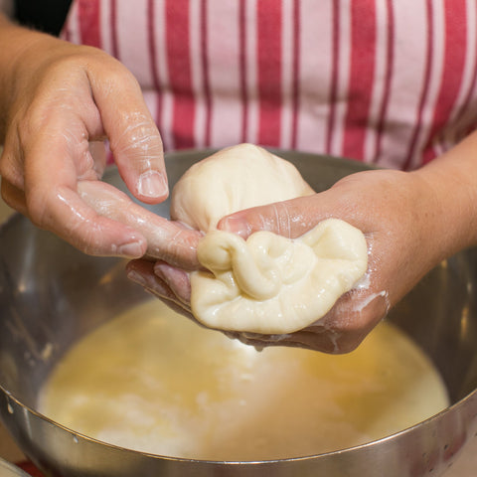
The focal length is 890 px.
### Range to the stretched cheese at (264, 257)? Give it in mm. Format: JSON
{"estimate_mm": 486}

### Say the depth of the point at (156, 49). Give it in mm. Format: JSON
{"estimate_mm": 685}

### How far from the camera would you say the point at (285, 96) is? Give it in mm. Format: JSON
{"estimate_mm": 709}

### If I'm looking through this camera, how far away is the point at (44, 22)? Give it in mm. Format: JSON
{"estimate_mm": 725}

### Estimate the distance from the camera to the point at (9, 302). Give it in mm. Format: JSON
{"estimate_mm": 653}

